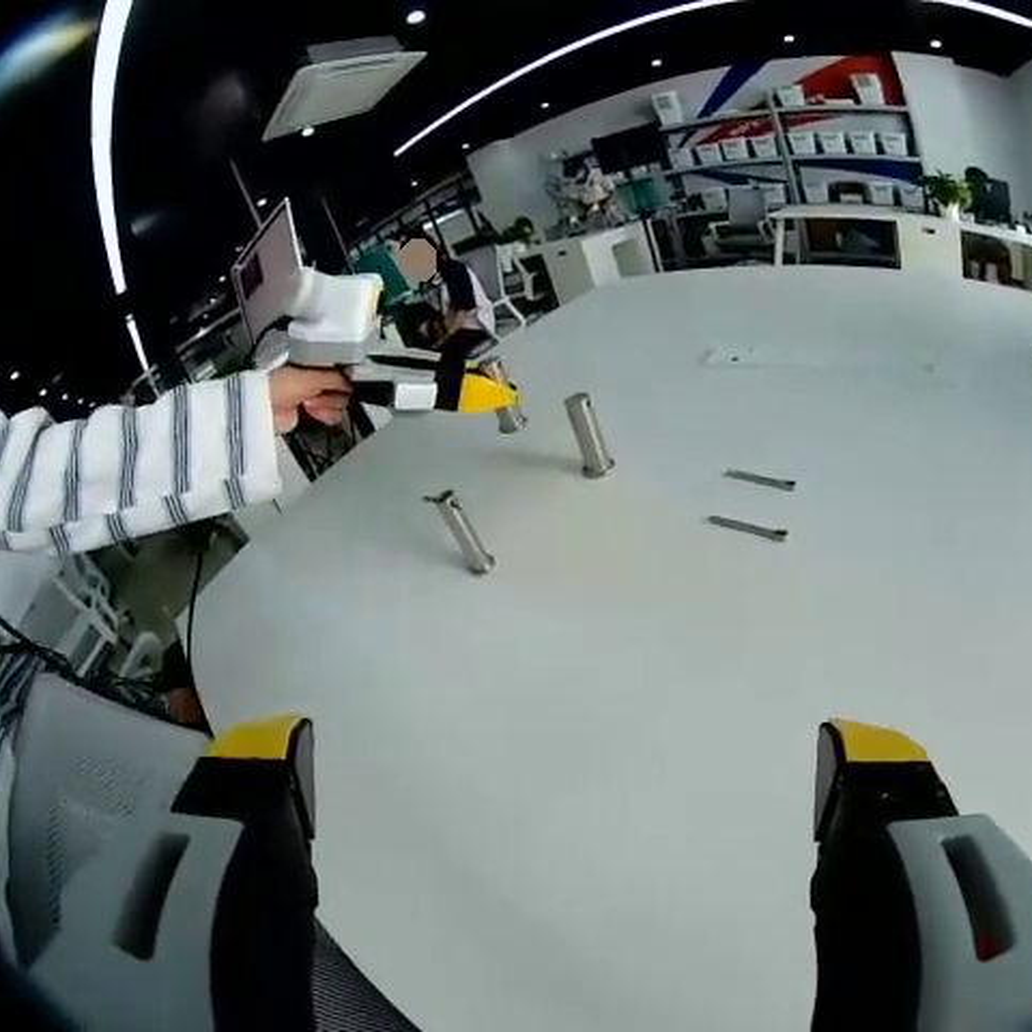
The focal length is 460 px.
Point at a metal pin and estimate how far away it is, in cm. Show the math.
Pixel: (596, 463)
Opposite edges: (571, 395), (601, 474)
Apparent span = sqrt((601 - 571)^2 + (474 - 395)^2) = 85 px
Physical span: about 6.6 cm
Distance = focal length * physical span / apparent span = 460 * 6.6 / 85 = 35.7 cm
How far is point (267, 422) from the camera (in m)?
0.282
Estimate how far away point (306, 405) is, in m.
0.312
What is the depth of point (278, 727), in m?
0.087
